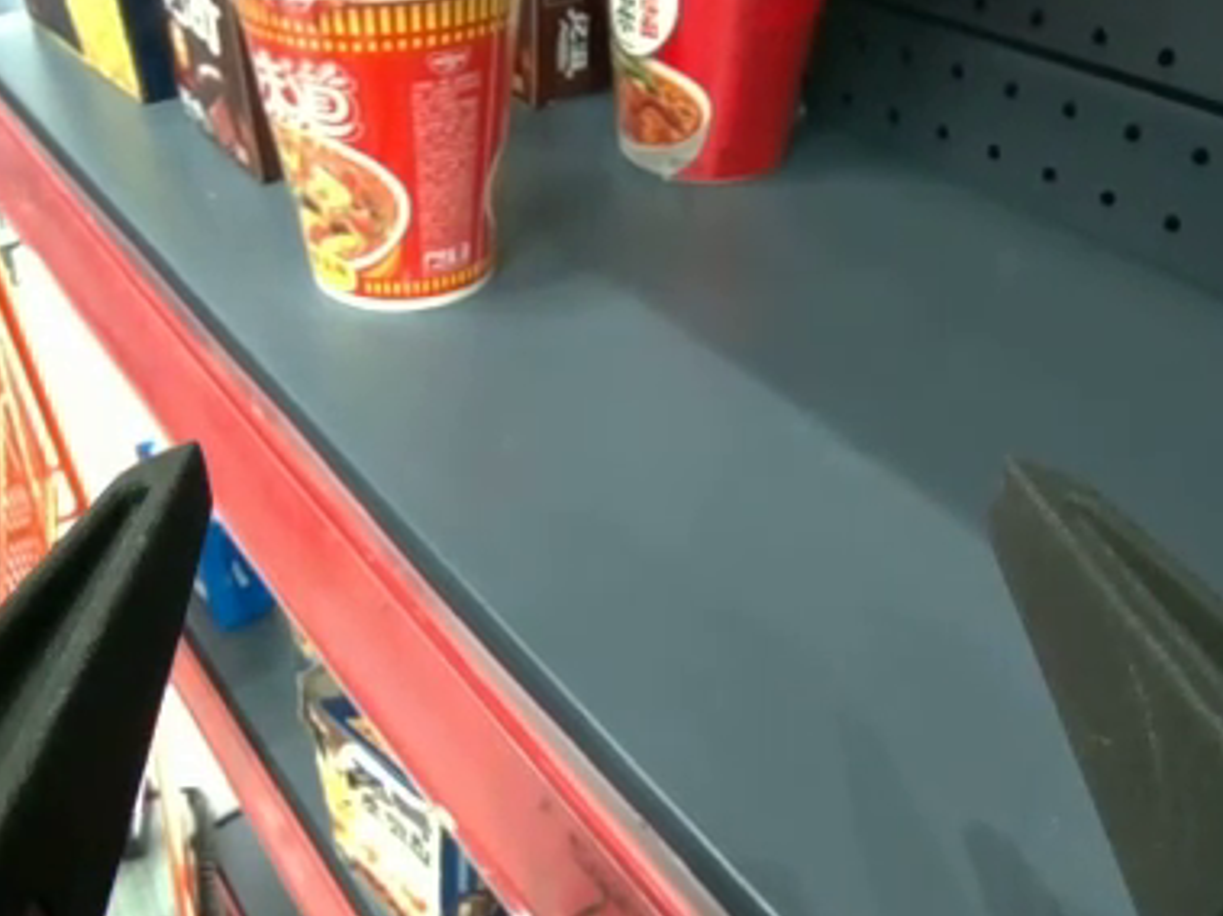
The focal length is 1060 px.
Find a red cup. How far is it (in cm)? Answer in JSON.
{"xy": [714, 53], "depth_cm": 41.2}
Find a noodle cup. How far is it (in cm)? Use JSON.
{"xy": [382, 114], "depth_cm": 32.7}
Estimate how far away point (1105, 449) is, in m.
0.33
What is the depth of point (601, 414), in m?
0.34
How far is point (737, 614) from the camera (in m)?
0.28
